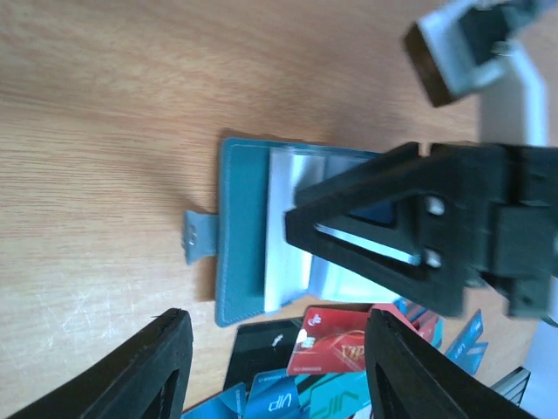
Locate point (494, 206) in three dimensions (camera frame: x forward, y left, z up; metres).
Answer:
(0.119, -0.077, 0.000)

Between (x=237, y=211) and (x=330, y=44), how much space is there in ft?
0.368

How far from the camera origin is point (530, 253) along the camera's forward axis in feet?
0.390

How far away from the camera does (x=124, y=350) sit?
69mm

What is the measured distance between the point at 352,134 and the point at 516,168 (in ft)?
0.395

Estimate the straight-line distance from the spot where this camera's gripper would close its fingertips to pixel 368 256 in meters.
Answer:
0.065

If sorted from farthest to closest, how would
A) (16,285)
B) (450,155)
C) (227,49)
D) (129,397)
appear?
(227,49) > (16,285) > (450,155) > (129,397)

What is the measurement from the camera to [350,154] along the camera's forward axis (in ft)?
0.727

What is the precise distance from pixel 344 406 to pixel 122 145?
0.285m

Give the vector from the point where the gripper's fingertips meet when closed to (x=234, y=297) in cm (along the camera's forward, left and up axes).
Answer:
(9.7, 2.4, -1.7)

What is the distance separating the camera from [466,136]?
311 mm

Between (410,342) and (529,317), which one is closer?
(410,342)

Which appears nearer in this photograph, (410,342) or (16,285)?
(410,342)

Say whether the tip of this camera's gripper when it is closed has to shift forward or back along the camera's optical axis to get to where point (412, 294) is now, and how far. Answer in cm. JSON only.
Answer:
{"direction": "forward", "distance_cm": 4.2}

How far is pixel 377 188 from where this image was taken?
13.6 cm

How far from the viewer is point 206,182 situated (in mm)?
178

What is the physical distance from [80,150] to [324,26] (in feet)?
0.474

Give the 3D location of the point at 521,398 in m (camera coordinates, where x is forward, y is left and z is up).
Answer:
(0.699, -0.507, -0.395)

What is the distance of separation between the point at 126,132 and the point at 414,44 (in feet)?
0.469

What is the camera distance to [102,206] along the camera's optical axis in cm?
15.2

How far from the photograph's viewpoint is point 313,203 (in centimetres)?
15.0

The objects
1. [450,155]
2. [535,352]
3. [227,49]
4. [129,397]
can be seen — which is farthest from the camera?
[535,352]

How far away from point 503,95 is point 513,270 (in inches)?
2.90

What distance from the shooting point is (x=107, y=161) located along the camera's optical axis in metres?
0.149

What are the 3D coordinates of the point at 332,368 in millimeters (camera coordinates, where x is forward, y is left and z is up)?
(276, -46, -131)

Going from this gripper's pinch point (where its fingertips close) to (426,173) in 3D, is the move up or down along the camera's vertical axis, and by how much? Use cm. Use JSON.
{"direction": "up", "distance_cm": 4.6}

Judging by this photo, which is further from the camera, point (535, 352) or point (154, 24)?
point (535, 352)
